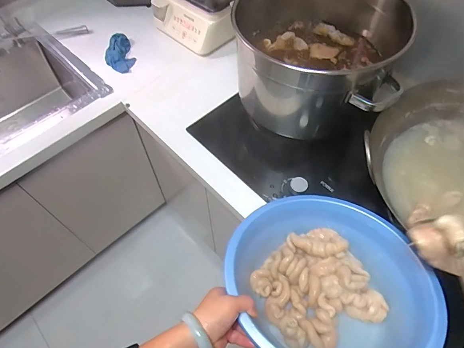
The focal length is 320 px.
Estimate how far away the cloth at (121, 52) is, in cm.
106.3
